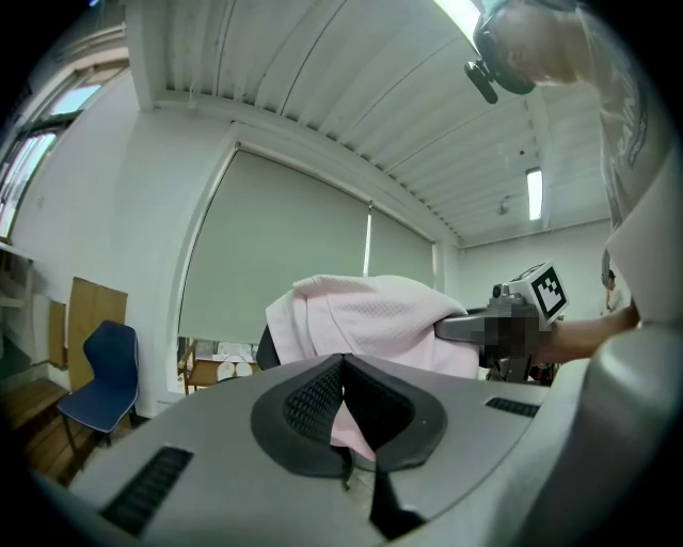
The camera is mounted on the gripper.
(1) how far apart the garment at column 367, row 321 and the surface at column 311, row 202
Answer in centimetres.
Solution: Just about 174.7 centimetres.
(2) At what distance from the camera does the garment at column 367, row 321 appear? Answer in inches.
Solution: 6.3 inches, roughly.
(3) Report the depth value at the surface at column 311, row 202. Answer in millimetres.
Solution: That's 1651 millimetres.
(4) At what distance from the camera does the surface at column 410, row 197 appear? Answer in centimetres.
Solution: The surface at column 410, row 197 sits about 225.7 centimetres away.
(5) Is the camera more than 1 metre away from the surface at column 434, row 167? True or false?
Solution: True.
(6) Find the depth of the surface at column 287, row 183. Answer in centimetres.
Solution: Depth: 152.0 centimetres.
